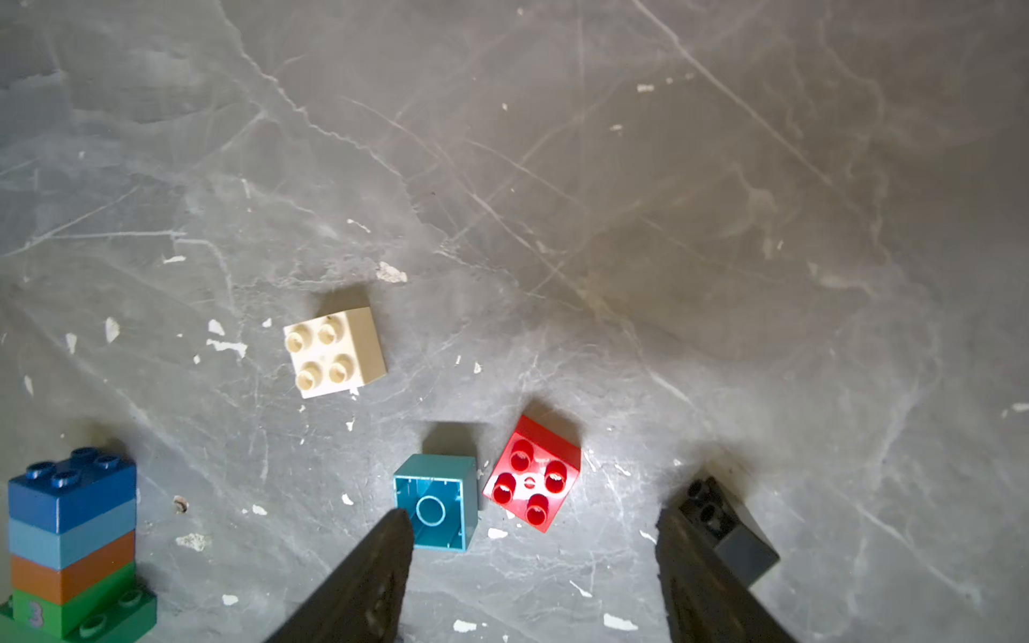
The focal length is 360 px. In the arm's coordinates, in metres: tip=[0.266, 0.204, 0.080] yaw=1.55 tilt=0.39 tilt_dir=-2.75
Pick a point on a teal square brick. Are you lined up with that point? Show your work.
Teal square brick: pixel (434, 480)
Where the gripper would land: (554, 421)
Error right in the image ≈ -0.054 m
Error up in the image ≈ -0.026 m
Image right, in the arm's axes = (cos(yaw), sin(yaw)) = (cos(1.55), sin(1.55)) = (0.021, 1.000)
Image up, in the arm's axes = (-sin(yaw), cos(yaw)) = (-1.000, 0.021)
Move = error right * image right + error up * image up = -0.054 * (0.021, 1.000) + (-0.026) * (-1.000, 0.021) = (0.025, -0.055) m
Goal = tip + move = (0.266, 0.204) + (0.025, -0.055) = (0.291, 0.149) m
Length of the move = sqrt(0.025^2 + (-0.055)^2) = 0.060 m
Lined up (within 0.02 m)? 0.060 >= 0.02, so no
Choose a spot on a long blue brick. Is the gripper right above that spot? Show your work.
Long blue brick: pixel (98, 492)
Where the gripper would land: (554, 421)
Error right in the image ≈ -0.237 m
Error up in the image ≈ -0.044 m
Image right, in the arm's axes = (cos(yaw), sin(yaw)) = (cos(1.55), sin(1.55)) = (0.021, 1.000)
Image up, in the arm's axes = (-sin(yaw), cos(yaw)) = (-1.000, 0.021)
Move = error right * image right + error up * image up = -0.237 * (0.021, 1.000) + (-0.044) * (-1.000, 0.021) = (0.039, -0.238) m
Goal = tip + move = (0.266, 0.204) + (0.039, -0.238) = (0.305, -0.034) m
Length of the move = sqrt(0.039^2 + (-0.238)^2) = 0.241 m
Lined up (within 0.02 m)? 0.241 >= 0.02, so no
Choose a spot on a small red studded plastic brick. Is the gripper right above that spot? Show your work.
Small red studded plastic brick: pixel (534, 476)
Where the gripper would land: (554, 421)
Error right in the image ≈ -0.007 m
Error up in the image ≈ -0.017 m
Image right, in the arm's axes = (cos(yaw), sin(yaw)) = (cos(1.55), sin(1.55)) = (0.021, 1.000)
Image up, in the arm's axes = (-sin(yaw), cos(yaw)) = (-1.000, 0.021)
Move = error right * image right + error up * image up = -0.007 * (0.021, 1.000) + (-0.017) * (-1.000, 0.021) = (0.017, -0.007) m
Goal = tip + move = (0.266, 0.204) + (0.017, -0.007) = (0.283, 0.197) m
Length of the move = sqrt(0.017^2 + (-0.007)^2) = 0.018 m
Lined up (within 0.02 m)? 0.018 < 0.02, so yes
